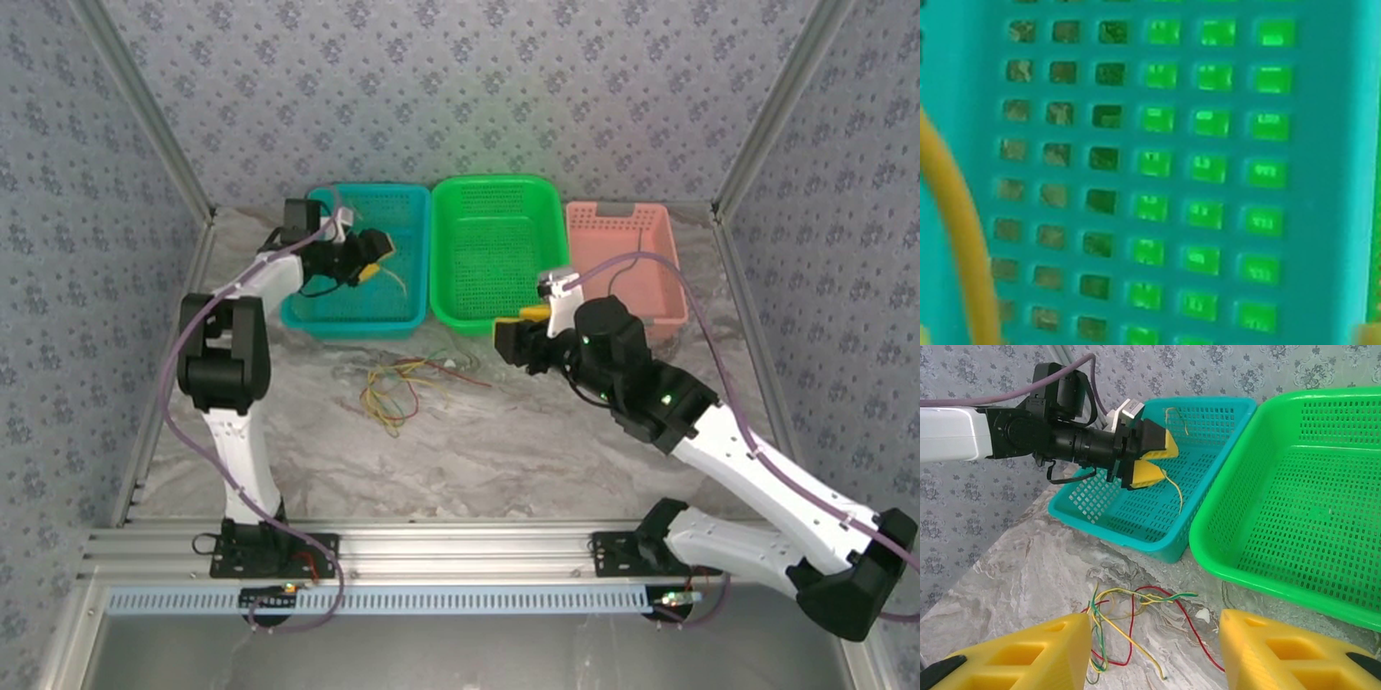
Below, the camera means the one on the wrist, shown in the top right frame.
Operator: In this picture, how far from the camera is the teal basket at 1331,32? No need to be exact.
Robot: 15 cm
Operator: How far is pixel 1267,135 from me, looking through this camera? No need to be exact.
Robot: 16 cm
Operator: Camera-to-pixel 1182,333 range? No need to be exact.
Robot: 17 cm
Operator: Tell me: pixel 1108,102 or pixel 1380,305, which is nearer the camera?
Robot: pixel 1108,102
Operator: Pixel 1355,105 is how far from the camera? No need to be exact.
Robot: 15 cm
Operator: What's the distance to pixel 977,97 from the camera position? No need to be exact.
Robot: 18 cm
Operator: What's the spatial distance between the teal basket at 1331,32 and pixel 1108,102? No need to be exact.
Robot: 6 cm
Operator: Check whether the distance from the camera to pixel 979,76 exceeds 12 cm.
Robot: yep
